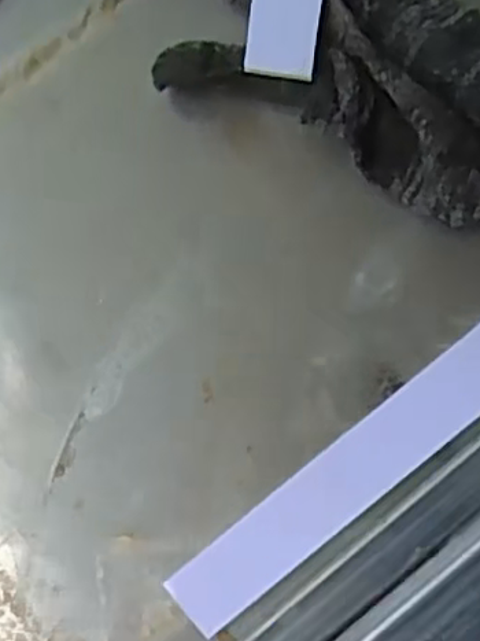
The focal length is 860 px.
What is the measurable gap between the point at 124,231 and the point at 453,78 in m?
0.145

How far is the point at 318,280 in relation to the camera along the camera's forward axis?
1.159 feet

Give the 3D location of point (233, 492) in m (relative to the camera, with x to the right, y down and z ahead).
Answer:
(-0.002, 0.070, 0.347)

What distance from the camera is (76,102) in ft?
1.194

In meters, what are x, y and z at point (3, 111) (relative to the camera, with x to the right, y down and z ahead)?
(-0.097, -0.086, 0.367)

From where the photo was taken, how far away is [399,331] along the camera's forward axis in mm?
347

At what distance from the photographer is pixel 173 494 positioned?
1.143 feet

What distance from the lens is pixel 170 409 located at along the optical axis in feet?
1.157

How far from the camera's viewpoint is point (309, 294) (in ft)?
1.160

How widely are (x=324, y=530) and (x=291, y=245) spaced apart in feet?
0.383

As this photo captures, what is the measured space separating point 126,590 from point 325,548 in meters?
0.082

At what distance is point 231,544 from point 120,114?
0.181 metres

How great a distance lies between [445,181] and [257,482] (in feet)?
0.462

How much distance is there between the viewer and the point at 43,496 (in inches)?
13.76

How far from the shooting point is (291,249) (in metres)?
0.354

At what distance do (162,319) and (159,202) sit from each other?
4.8cm

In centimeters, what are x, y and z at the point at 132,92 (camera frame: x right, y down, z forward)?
(-4.4, -9.3, 36.0)

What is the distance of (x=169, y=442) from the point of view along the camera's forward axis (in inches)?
13.82
